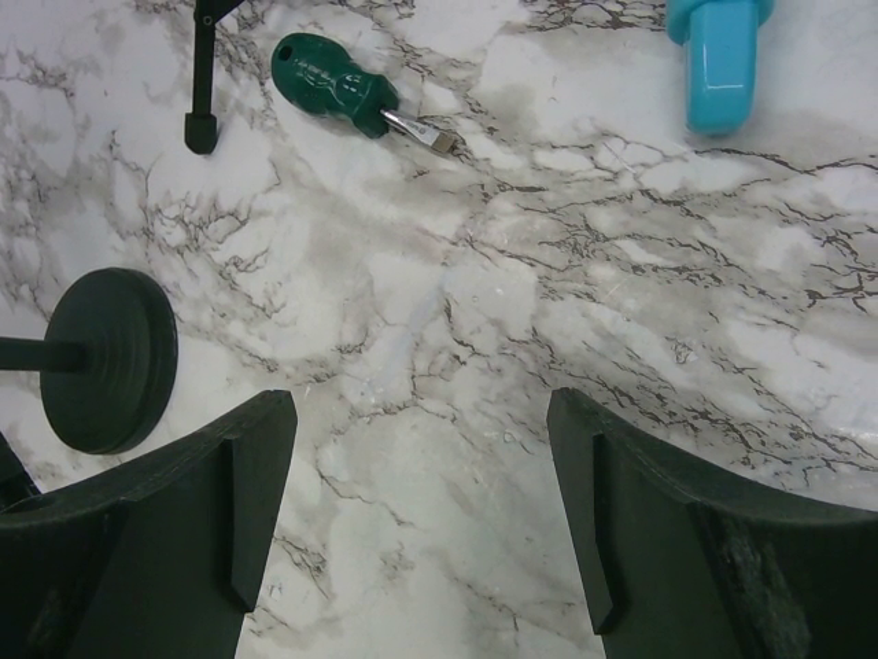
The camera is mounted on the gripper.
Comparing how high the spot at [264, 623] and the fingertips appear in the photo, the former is lower.
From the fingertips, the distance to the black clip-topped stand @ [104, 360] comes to 23.4 cm.
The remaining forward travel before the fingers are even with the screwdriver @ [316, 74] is 15.7 cm.
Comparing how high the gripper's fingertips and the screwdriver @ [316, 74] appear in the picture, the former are lower.
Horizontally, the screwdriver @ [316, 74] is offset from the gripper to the left.
